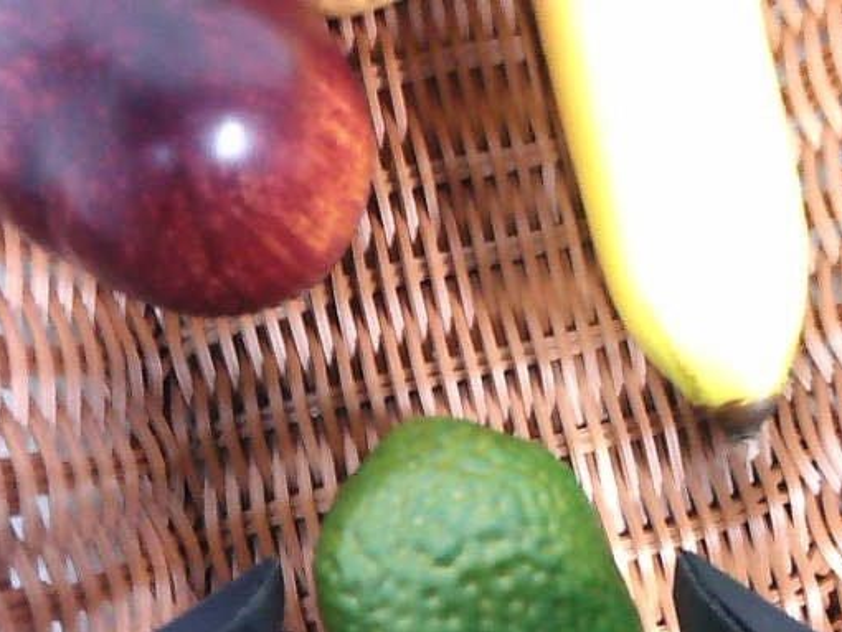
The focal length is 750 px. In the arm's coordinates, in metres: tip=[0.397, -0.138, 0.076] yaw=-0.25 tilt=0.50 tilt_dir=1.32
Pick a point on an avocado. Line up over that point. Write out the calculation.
Avocado: pixel (484, 629)
Where the gripper would land: (487, 576)
Gap right in the image ≈ 0.000 m
Gap up in the image ≈ -0.006 m
Image right, in the arm's axes = (cos(yaw), sin(yaw)) = (cos(-0.25), sin(-0.25)) = (0.969, -0.247)
Image up, in the arm's axes = (-sin(yaw), cos(yaw)) = (0.247, 0.969)
Move = gap right * image right + gap up * image up = 0.000 * (0.969, -0.247) + (-0.006) * (0.247, 0.969) = (-0.001, -0.006) m
New position = tip + move = (0.397, -0.138) + (-0.001, -0.006) = (0.396, -0.144) m
Length of the move = sqrt((-0.001)^2 + (-0.006)^2) = 0.006 m
Lined up to begin with (within 0.02 m)? 0.006 < 0.02, so yes
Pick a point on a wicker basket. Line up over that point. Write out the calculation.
Wicker basket: pixel (484, 314)
Where the gripper would land: (487, 576)
Gap right in the image ≈ 0.000 m
Gap up in the image ≈ 0.055 m
Image right, in the arm's axes = (cos(yaw), sin(yaw)) = (cos(-0.25), sin(-0.25)) = (0.969, -0.247)
Image up, in the arm's axes = (-sin(yaw), cos(yaw)) = (0.247, 0.969)
Move = gap right * image right + gap up * image up = 0.000 * (0.969, -0.247) + 0.055 * (0.247, 0.969) = (0.014, 0.053) m
New position = tip + move = (0.397, -0.138) + (0.014, 0.053) = (0.411, -0.085) m
Length of the move = sqrt(0.014^2 + 0.053^2) = 0.055 m
Lined up to begin with (within 0.02 m)? 0.055 >= 0.02, so no
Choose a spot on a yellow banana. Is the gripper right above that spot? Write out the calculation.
Yellow banana: pixel (682, 182)
Where the gripper would land: (487, 576)
Gap right in the image ≈ 0.035 m
Gap up in the image ≈ 0.069 m
Image right, in the arm's axes = (cos(yaw), sin(yaw)) = (cos(-0.25), sin(-0.25)) = (0.969, -0.247)
Image up, in the arm's axes = (-sin(yaw), cos(yaw)) = (0.247, 0.969)
Move = gap right * image right + gap up * image up = 0.035 * (0.969, -0.247) + 0.069 * (0.247, 0.969) = (0.051, 0.058) m
New position = tip + move = (0.397, -0.138) + (0.051, 0.058) = (0.448, -0.080) m
Length of the move = sqrt(0.051^2 + 0.058^2) = 0.077 m
Lined up (within 0.02 m)? 0.077 >= 0.02, so no
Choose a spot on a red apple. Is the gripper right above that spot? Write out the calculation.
Red apple: pixel (156, 149)
Where the gripper would land: (487, 576)
Gap right in the image ≈ -0.048 m
Gap up in the image ≈ 0.064 m
Image right, in the arm's axes = (cos(yaw), sin(yaw)) = (cos(-0.25), sin(-0.25)) = (0.969, -0.247)
Image up, in the arm's axes = (-sin(yaw), cos(yaw)) = (0.247, 0.969)
Move = gap right * image right + gap up * image up = -0.048 * (0.969, -0.247) + 0.064 * (0.247, 0.969) = (-0.031, 0.074) m
New position = tip + move = (0.397, -0.138) + (-0.031, 0.074) = (0.366, -0.064) m
Length of the move = sqrt((-0.031)^2 + 0.074^2) = 0.080 m
Lined up (within 0.02 m)? 0.080 >= 0.02, so no
